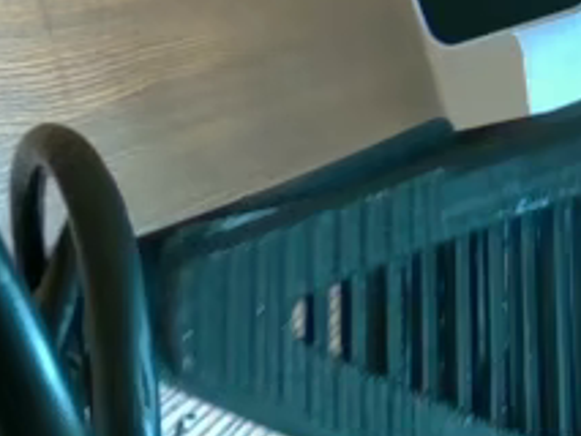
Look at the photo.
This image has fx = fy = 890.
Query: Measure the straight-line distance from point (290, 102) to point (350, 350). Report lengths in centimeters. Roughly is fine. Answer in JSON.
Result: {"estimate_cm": 54}
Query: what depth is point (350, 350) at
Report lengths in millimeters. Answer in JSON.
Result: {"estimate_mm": 113}
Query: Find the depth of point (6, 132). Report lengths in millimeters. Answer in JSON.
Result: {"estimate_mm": 409}
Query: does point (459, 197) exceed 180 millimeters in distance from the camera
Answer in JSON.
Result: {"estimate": false}
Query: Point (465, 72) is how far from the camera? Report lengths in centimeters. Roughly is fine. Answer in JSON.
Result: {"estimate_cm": 86}
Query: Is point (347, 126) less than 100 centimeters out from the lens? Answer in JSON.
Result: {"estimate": true}
